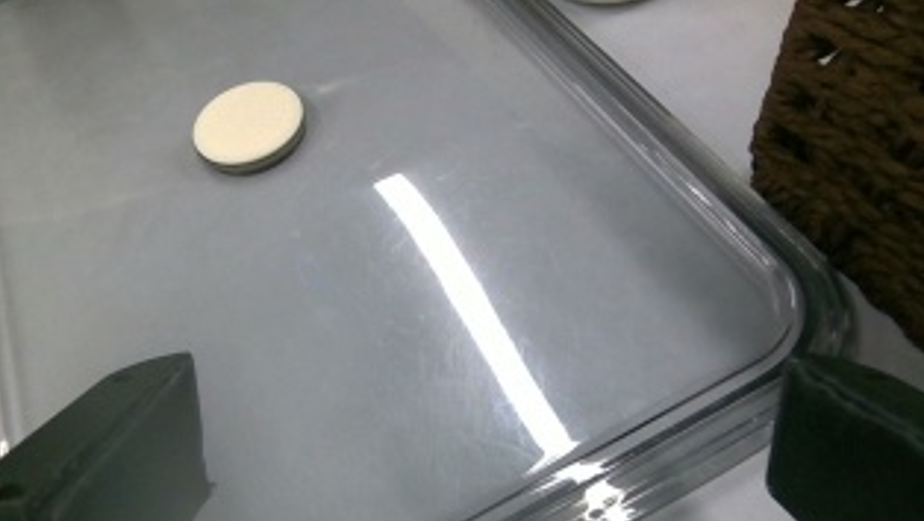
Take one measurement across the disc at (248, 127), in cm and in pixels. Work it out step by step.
Real size ~ 3.5 cm
Edge pixels: (198, 153), (300, 102)
Size in pixels = sqrt((300 - 198)**2 + (153 - 102)**2) = 114 px
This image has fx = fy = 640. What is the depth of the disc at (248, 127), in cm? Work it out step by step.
Depth = focal length * real size / size in pixels = 640 * 3.5 / 114 = 19.6 cm
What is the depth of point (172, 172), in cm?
19.7
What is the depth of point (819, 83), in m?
0.130
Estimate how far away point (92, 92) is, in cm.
22.4
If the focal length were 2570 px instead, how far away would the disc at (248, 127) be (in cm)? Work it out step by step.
Depth = focal length * real size / size in pixels = 2570 * 3.5 / 114 = 78.9 cm
